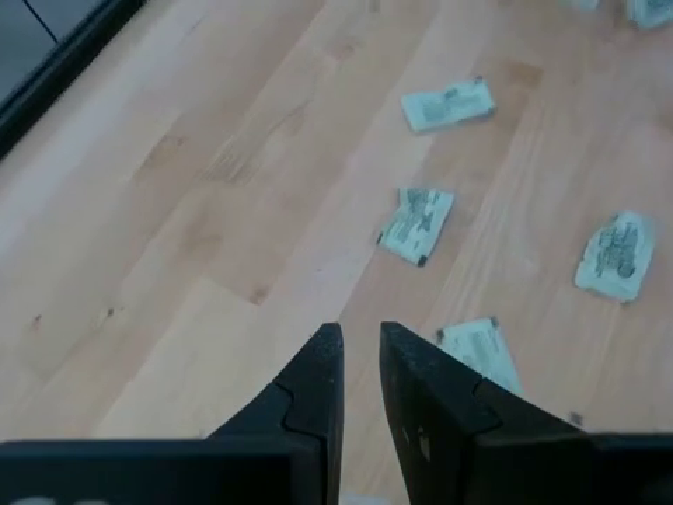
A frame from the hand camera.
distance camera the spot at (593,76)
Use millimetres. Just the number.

332

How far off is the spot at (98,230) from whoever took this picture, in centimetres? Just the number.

31.3

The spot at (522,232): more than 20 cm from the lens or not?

yes

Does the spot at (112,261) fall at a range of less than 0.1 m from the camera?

no

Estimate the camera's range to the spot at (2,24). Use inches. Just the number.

70.9

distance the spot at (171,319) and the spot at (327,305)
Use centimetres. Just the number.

9.9

